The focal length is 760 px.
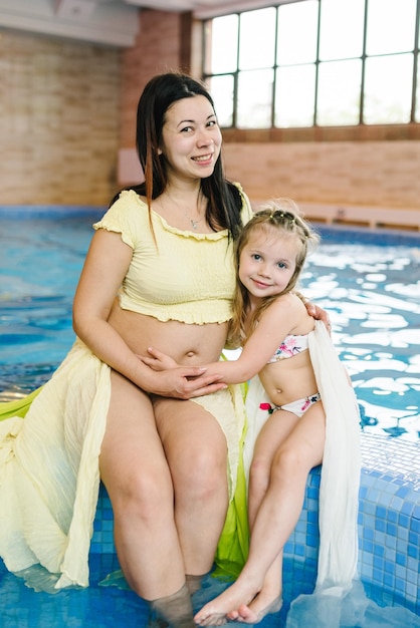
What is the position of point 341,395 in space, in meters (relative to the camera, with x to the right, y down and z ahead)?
(0.41, 0.25, 2.35)

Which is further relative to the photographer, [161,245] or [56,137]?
[56,137]

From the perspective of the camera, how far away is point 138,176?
59.8ft

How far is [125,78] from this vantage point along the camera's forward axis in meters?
18.8

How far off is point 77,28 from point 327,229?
756cm

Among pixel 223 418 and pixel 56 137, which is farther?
pixel 56 137

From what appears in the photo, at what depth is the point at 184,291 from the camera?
2418 mm

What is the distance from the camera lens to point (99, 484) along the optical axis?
7.57 feet

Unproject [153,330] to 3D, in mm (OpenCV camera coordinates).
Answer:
(-181, 53, 2414)

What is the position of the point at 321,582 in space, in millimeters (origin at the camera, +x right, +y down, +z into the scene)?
(330, 798, 2250)

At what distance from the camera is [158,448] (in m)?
2.11

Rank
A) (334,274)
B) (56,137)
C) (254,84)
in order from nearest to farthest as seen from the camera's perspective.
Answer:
(334,274)
(254,84)
(56,137)

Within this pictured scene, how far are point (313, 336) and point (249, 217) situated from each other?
20.0 inches

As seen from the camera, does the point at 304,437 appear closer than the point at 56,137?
Yes

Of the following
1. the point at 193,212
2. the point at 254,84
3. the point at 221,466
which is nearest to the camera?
the point at 221,466

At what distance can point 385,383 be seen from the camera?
13.4ft

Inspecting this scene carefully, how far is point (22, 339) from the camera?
5105mm

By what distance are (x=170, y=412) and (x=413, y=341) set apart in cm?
322

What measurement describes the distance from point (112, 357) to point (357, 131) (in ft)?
41.3

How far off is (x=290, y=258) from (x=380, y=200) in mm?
11937

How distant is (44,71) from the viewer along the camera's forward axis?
17.6 metres

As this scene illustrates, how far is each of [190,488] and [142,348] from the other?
532 mm

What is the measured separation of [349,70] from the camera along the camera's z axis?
45.2ft
